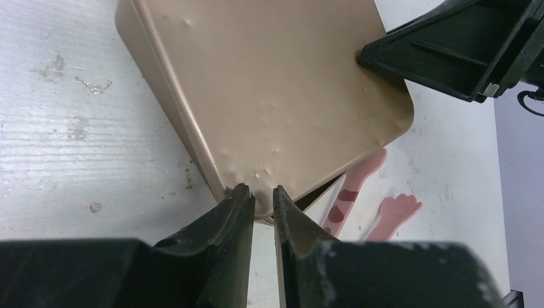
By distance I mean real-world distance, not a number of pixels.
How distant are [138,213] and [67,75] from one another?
0.10 metres

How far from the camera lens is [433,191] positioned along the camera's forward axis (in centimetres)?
41.9

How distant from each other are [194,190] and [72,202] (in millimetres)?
75

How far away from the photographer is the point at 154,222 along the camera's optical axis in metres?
0.19

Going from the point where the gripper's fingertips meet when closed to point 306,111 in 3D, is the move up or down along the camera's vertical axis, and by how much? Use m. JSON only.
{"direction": "up", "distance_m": 0.046}

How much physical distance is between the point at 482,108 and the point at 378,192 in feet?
1.31

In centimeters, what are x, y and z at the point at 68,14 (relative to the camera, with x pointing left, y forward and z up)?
(12.5, 17.0, 8.9)

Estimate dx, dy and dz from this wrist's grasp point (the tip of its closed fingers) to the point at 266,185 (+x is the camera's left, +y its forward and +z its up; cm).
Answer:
(-0.3, 1.1, 0.1)

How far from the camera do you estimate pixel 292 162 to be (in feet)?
0.56

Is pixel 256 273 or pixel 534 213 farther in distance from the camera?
pixel 534 213

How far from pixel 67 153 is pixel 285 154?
13.1cm

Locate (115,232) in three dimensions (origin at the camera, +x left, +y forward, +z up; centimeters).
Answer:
(10.0, 17.7, -4.8)

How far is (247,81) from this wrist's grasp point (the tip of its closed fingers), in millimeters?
62

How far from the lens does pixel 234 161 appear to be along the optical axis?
0.500 ft

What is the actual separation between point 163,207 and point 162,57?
10.4cm

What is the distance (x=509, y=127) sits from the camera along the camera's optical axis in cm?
61.8

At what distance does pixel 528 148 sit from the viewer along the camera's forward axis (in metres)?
0.59

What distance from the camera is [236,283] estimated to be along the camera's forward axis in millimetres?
99

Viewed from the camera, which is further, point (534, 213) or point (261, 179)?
point (534, 213)

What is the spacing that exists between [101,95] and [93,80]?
0.033 feet

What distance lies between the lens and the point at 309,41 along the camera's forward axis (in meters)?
0.19

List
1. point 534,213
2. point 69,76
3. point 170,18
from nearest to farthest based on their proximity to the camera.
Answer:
point 170,18, point 69,76, point 534,213

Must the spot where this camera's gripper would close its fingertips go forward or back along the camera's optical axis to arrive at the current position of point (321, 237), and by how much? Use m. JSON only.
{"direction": "back", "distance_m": 0.072}

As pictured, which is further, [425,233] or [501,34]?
[425,233]

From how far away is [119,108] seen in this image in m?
0.18

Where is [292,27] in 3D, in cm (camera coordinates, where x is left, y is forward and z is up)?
(-1.5, 18.0, 8.5)

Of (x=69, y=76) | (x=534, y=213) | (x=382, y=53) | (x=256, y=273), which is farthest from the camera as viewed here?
(x=534, y=213)
